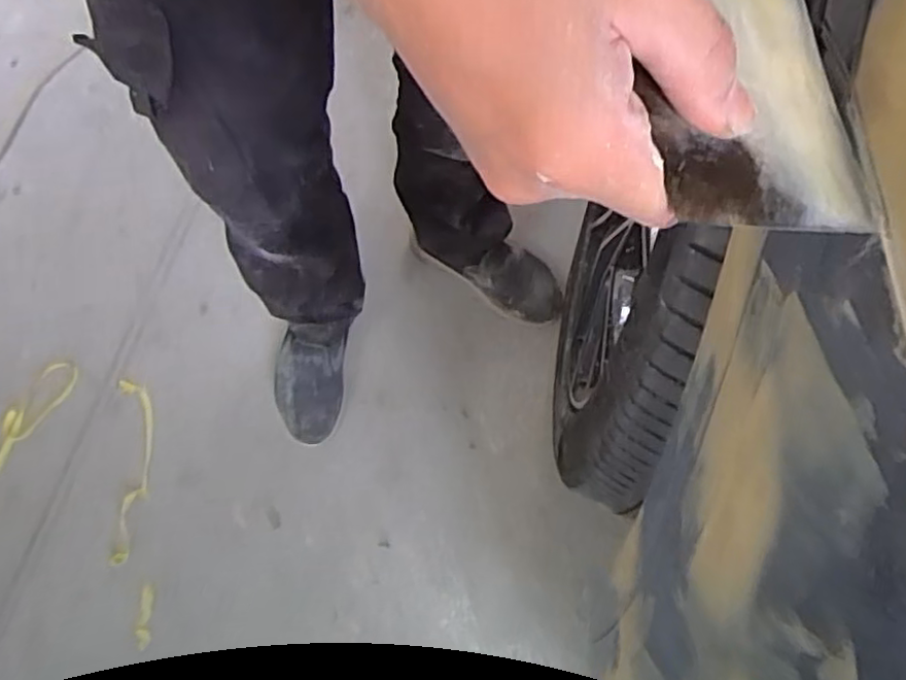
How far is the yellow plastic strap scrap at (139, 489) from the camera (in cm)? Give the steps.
Opposite edges: (136, 382), (126, 560)
Physical size: about 26.4 cm
Apparent size = sqrt((136 - 126)^2 + (560 - 382)^2) = 178 px
Focal length: about 680 px
Distance from the camera = focal length * physical size / apparent size = 680 * 26.4 / 178 = 100.9 cm
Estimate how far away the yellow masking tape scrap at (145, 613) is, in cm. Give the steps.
Opposite edges: (147, 583), (140, 650)
Physical size: about 9.2 cm
Apparent size = sqrt((147 - 140)^2 + (650 - 583)^2) = 67 px
Distance from the camera = focal length * physical size / apparent size = 680 * 9.2 / 67 = 93.4 cm
